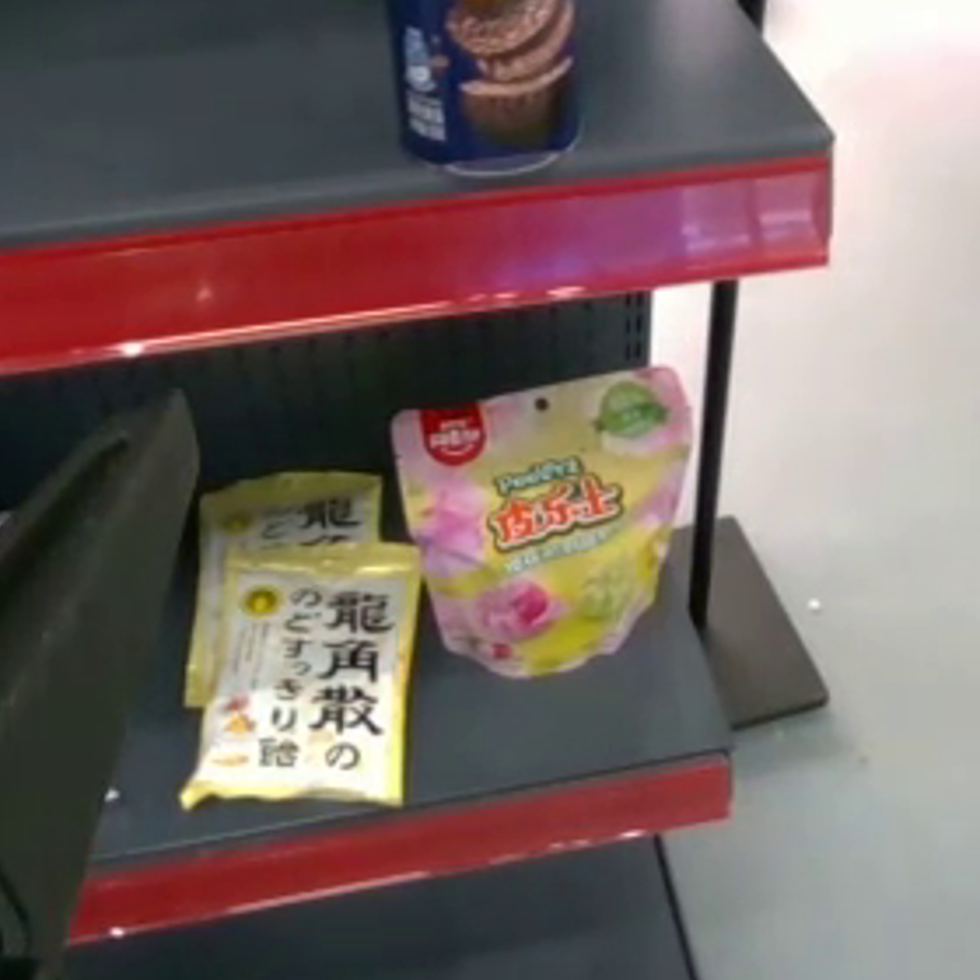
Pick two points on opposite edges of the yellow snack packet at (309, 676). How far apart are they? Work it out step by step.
True size ≈ 11.9 cm
Endpoints: (223, 669), (408, 686)
Size in pixels = √((408 - 223)² + (686 - 669)²) = 186 px
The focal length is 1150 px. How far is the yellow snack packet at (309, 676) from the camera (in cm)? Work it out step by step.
Depth = focal length · true size / size in pixels = 1150 · 11.9 / 186 = 73.6 cm
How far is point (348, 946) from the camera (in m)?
1.03
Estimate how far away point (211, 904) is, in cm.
69.6
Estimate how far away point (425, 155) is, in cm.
39.4
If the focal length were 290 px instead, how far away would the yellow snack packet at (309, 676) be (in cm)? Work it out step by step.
Depth = focal length · true size / size in pixels = 290 · 11.9 / 186 = 18.6 cm
